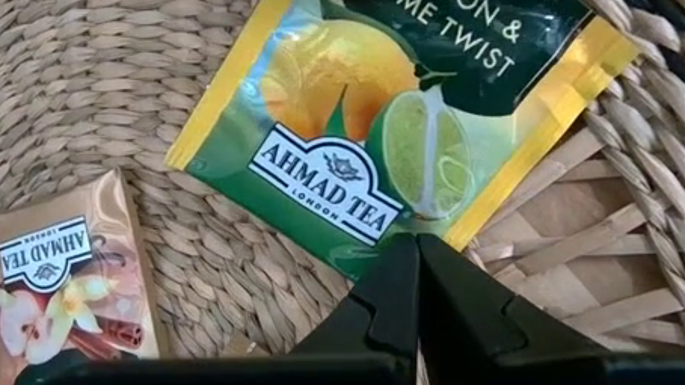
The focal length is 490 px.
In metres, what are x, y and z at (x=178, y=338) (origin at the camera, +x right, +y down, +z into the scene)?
(-0.043, 0.038, 0.133)

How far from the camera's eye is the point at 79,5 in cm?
14.3

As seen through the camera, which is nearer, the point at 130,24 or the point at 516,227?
the point at 516,227

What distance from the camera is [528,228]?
10.0 centimetres

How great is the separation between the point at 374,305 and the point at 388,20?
5.9cm

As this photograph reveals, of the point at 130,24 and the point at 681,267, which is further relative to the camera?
the point at 130,24

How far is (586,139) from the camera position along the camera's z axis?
94mm

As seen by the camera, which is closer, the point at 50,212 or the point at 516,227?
the point at 516,227

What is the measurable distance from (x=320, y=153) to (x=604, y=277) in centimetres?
6.3

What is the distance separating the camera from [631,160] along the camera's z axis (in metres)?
0.09

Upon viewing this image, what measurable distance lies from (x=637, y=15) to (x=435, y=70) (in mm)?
40

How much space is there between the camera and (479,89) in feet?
0.32

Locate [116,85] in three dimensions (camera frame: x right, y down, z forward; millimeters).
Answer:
(-62, -30, 139)

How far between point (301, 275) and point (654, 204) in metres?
0.08

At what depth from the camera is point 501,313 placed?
0.07 metres

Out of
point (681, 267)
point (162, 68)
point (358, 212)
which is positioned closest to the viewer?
point (681, 267)

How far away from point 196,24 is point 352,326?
0.315 feet

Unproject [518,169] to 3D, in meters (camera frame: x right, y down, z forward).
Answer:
(0.036, -0.005, 0.097)

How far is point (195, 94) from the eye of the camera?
0.13 m

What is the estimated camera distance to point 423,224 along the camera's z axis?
10.5cm

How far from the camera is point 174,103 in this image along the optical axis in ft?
0.43

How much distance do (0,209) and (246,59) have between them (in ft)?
0.33

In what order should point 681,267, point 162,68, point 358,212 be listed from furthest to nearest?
point 162,68
point 358,212
point 681,267
